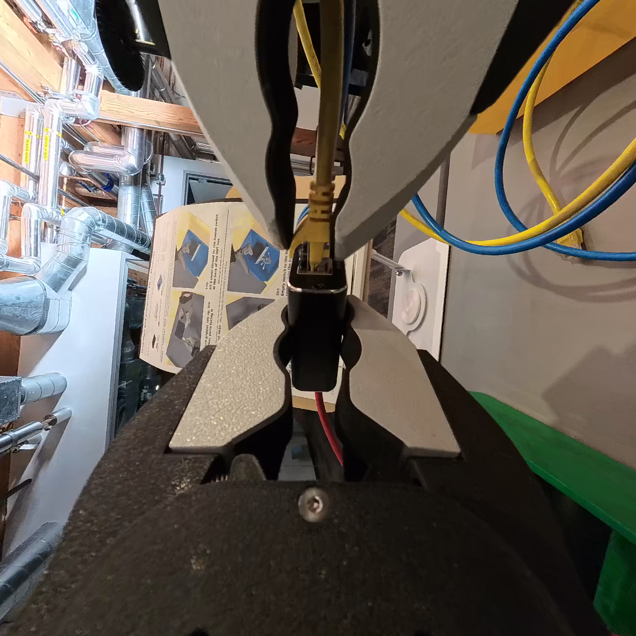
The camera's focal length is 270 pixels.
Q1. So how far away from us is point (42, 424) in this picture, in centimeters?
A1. 212.0 centimeters

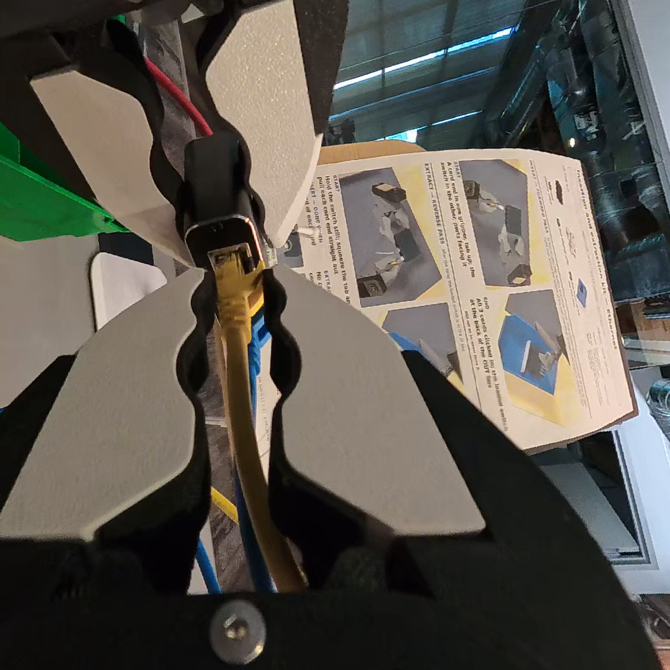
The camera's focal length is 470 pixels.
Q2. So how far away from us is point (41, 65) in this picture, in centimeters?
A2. 10.1 centimeters

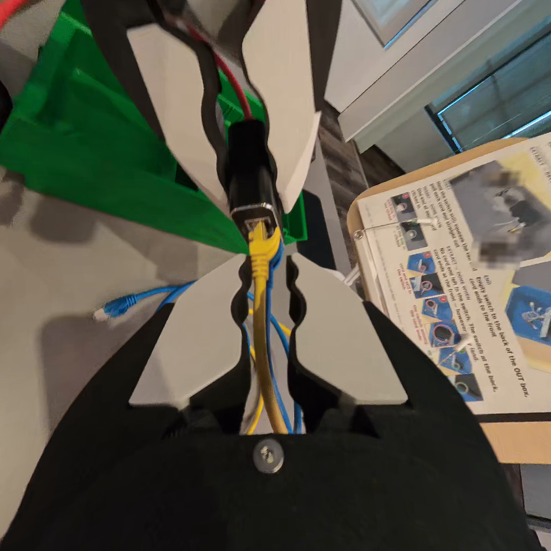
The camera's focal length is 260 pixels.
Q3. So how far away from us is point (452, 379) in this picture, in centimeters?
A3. 28.8 centimeters

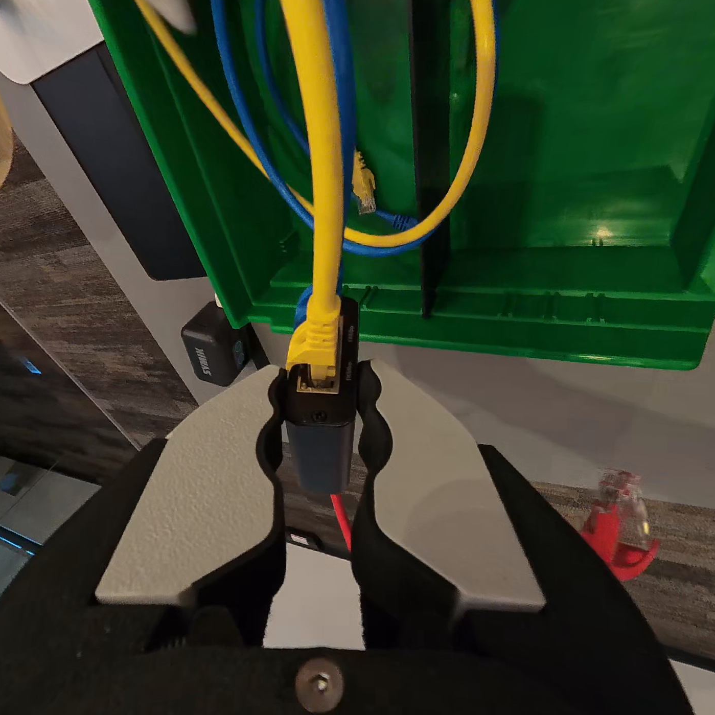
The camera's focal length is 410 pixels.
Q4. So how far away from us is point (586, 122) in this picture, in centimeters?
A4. 25.4 centimeters

